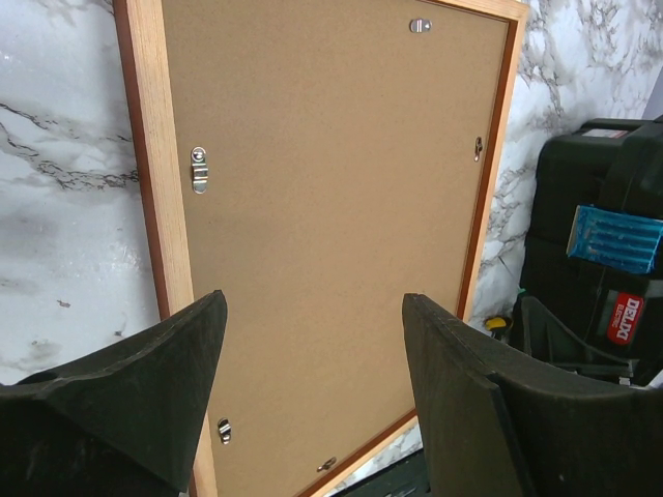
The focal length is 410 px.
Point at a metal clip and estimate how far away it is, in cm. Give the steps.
Pixel: (199, 155)
Opposite edges: (198, 147), (200, 192)
Size in the image = √((200 - 198)² + (192 - 147)²) = 45 px
Actual size ≈ 2.3 cm
Distance from the camera = focal length × actual size / size in the image = 410 × 2.3 / 45 = 21.0 cm
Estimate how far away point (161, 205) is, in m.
0.19
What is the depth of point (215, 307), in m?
0.14
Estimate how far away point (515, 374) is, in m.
0.08
